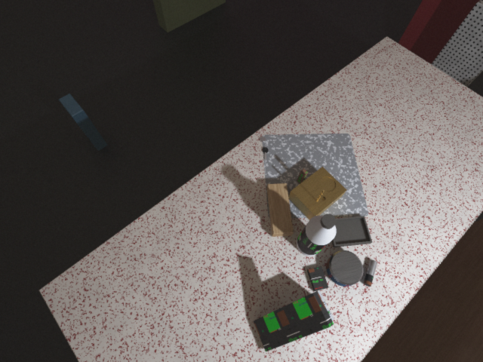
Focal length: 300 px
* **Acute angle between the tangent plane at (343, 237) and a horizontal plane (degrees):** 0 deg
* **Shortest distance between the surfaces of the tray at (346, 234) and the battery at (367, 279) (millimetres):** 43 millimeters
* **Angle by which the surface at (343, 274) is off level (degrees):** 0 deg
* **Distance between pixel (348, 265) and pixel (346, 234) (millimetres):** 98 millimeters
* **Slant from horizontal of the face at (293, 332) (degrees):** 45 deg
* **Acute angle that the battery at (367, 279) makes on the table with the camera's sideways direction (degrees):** 64 deg
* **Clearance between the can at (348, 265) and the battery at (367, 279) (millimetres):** 14 millimeters
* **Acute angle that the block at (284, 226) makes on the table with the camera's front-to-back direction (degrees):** 6 deg
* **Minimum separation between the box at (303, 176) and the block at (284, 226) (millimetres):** 42 millimeters
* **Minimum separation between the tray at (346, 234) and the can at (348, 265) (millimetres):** 16 millimeters
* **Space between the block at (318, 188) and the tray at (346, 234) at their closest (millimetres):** 24 millimeters
